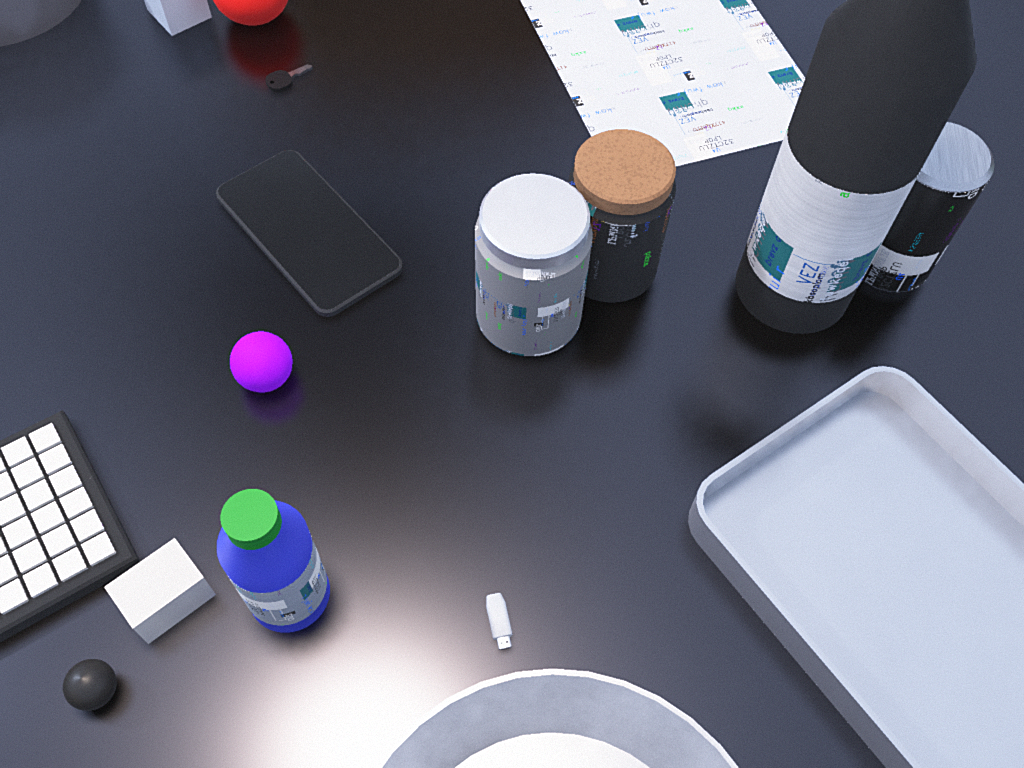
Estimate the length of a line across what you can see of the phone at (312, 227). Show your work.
Physical size ≈ 7.9 cm
Edges: (272, 262), (344, 200)
Size in pixels = √((344 - 272)² + (262 - 200)²) = 95 px
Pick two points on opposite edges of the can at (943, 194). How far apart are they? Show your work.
Physical size ≈ 12.8 cm
Edges: (892, 291), (976, 135)
Size in pixels = √((976 - 892)² + (291 - 135)²) = 177 px
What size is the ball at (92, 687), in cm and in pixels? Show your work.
Physical size ≈ 2.8 cm
Edges: (72, 667), (106, 701)
Size in pixels = √((106 - 72)² + (701 - 667)²) = 48 px
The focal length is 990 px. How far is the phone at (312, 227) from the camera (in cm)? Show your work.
Depth = focal length × physical size / size in pixels = 990 × 7.9 / 95 = 82.3 cm
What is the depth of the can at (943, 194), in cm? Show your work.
Depth = focal length × physical size / size in pixels = 990 × 12.8 / 177 = 71.6 cm
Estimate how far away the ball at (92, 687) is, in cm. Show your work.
Depth = focal length × physical size / size in pixels = 990 × 2.8 / 48 = 57.8 cm
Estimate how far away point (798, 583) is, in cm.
64.1
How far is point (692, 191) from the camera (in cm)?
81.7
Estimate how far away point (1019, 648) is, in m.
0.622
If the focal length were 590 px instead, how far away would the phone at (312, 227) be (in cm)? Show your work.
Depth = focal length × physical size / size in pixels = 590 × 7.9 / 95 = 49.1 cm
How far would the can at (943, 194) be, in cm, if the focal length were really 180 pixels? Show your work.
Depth = focal length × physical size / size in pixels = 180 × 12.8 / 177 = 13.0 cm
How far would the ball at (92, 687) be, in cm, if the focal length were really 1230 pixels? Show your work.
Depth = focal length × physical size / size in pixels = 1230 × 2.8 / 48 = 71.8 cm
